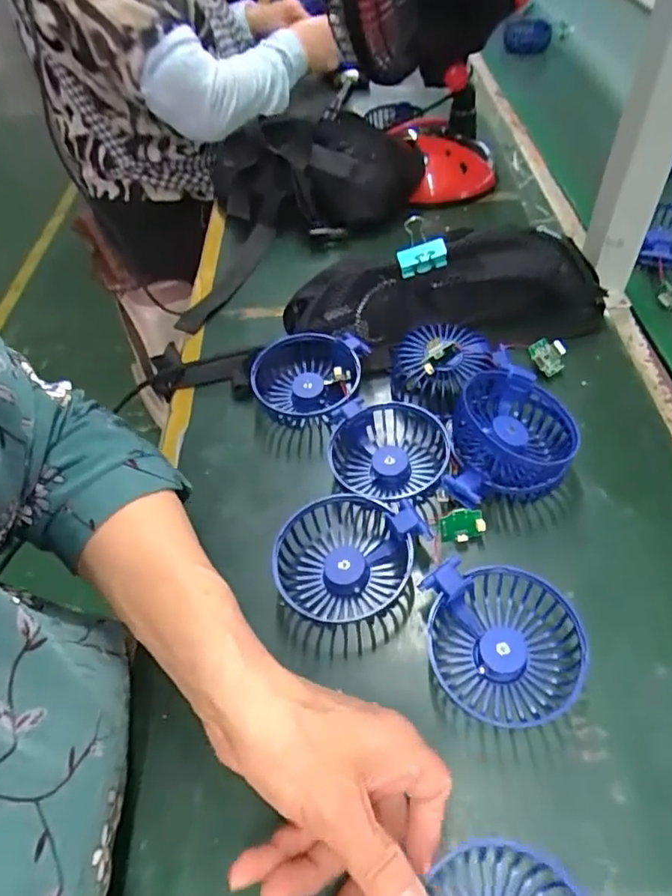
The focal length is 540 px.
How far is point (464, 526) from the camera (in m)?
0.370
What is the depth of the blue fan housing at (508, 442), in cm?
40.6
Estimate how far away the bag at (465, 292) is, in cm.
49.7
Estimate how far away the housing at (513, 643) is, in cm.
32.4
